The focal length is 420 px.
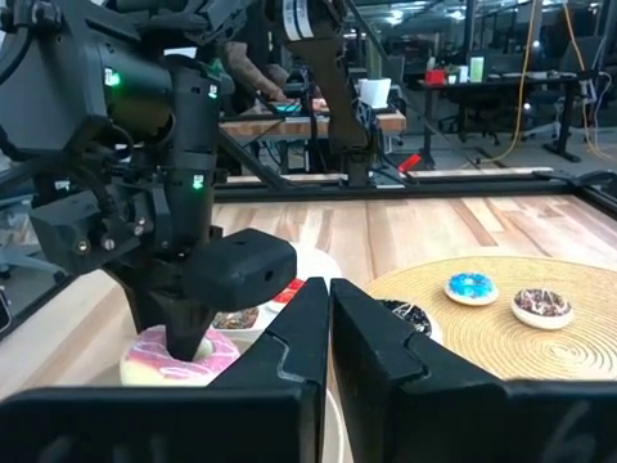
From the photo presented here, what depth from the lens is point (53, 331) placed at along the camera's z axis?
414 millimetres

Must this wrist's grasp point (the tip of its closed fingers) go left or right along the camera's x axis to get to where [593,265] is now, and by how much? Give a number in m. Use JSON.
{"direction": "right", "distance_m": 0.321}

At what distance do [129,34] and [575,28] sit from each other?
4.800 m

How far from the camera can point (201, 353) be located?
0.976 ft

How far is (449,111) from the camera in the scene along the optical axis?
4136 mm

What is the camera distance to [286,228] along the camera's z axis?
652 millimetres

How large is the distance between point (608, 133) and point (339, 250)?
15.888 feet

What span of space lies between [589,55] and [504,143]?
103.8 centimetres

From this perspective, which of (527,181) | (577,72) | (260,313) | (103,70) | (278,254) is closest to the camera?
(103,70)

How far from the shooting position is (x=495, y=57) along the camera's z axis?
3894 mm

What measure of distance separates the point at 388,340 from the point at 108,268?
0.854ft

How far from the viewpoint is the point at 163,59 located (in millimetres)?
238

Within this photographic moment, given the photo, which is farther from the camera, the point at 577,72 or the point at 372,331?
the point at 577,72

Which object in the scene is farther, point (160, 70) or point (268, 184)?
point (268, 184)

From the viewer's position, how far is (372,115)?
0.698 meters

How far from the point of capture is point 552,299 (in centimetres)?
39.1

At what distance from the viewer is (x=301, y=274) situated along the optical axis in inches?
18.57

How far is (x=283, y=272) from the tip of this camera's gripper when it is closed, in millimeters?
141

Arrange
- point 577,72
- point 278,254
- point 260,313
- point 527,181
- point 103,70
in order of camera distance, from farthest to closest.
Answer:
point 577,72, point 527,181, point 260,313, point 278,254, point 103,70

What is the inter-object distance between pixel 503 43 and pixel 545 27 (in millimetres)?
414

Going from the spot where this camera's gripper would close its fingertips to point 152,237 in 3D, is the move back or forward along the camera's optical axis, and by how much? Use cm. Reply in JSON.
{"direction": "forward", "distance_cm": 13.7}

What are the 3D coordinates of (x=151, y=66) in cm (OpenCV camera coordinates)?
(-8.5, -8.9, 22.3)

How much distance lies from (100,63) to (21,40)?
0.037 meters

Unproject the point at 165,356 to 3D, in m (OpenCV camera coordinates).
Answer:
(-0.098, 0.086, 0.282)

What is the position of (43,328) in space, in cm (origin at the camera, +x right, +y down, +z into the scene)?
(-27.4, 10.0, 42.0)

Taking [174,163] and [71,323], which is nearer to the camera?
[174,163]

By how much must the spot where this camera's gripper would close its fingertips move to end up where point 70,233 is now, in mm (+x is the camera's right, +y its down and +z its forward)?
(-132, -18, 105)
